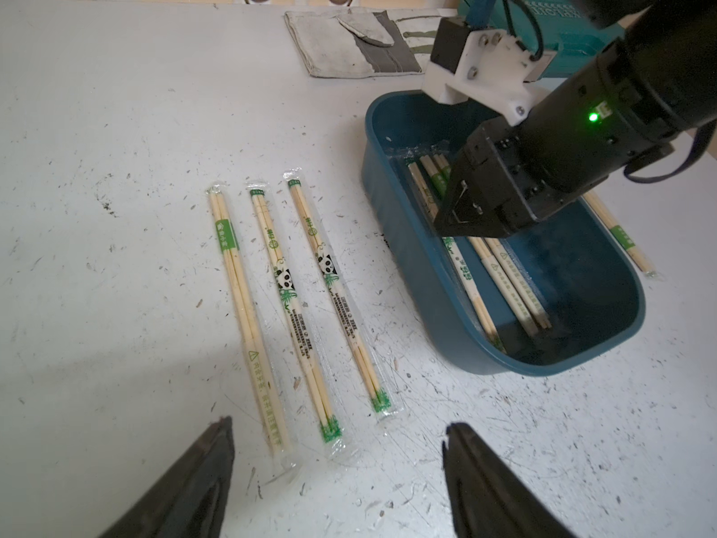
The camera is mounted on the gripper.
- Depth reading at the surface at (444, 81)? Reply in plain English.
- I'd say 0.238 m.
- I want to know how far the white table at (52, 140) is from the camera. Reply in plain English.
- The depth is 0.248 m.
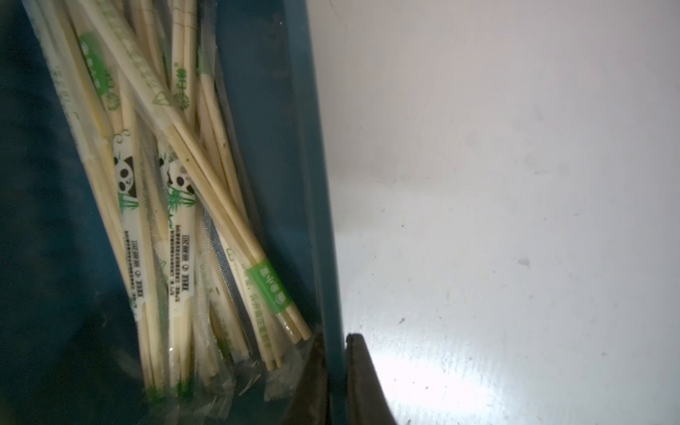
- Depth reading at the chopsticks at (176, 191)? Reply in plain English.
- I'd say 0.119 m.
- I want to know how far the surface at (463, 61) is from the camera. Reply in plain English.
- The depth is 0.121 m.
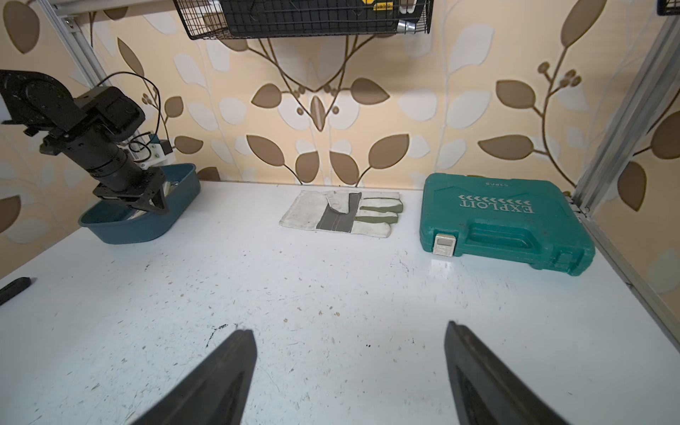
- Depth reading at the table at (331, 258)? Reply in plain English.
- I'd say 0.442 m.
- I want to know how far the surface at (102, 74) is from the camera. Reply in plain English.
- The depth is 0.630 m.
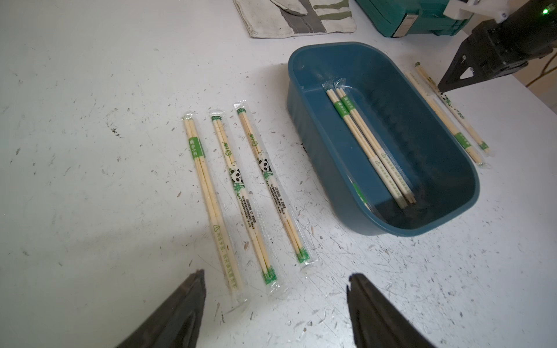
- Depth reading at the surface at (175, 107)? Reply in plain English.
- I'd say 0.264 m.
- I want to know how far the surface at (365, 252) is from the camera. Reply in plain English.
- The depth is 0.224 m.
